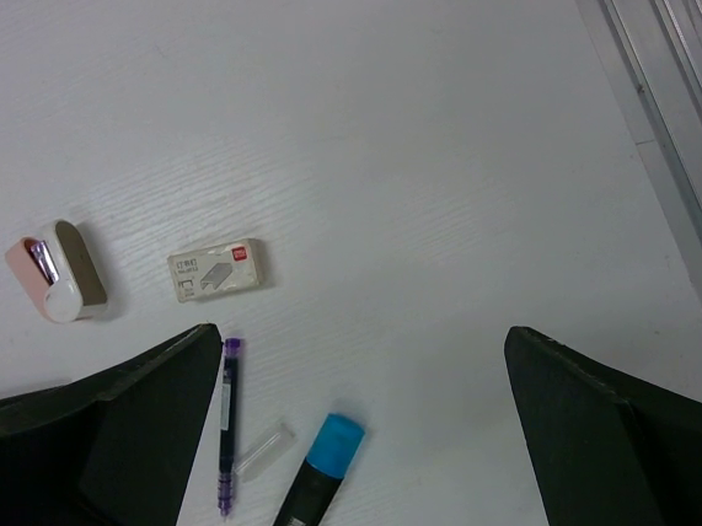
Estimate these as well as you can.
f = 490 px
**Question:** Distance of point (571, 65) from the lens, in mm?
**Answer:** 297 millimetres.

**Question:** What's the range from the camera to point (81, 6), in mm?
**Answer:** 327 millimetres.

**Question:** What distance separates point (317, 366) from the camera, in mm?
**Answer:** 309 millimetres.

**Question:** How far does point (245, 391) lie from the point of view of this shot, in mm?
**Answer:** 314 millimetres.

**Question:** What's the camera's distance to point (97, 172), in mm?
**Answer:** 325 millimetres.

